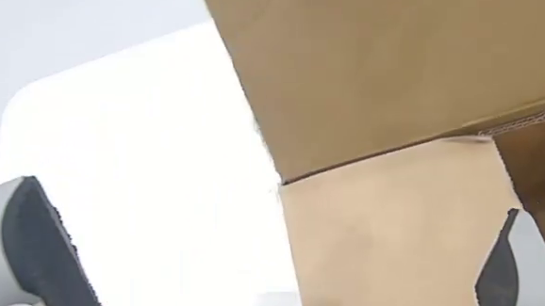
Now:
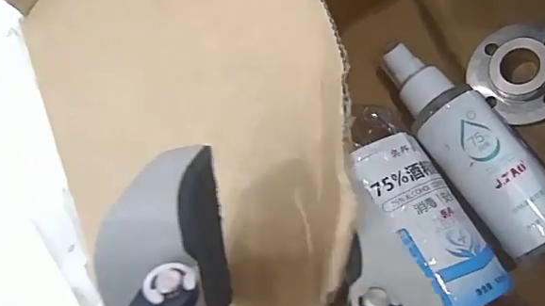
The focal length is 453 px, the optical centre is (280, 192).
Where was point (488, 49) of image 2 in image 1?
out of view
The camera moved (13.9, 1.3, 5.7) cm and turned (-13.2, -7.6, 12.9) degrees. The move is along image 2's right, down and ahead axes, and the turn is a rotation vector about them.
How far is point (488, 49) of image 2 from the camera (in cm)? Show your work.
Same point in image 1: out of view, so can't triangulate
Depth by eye: about 24.2 cm
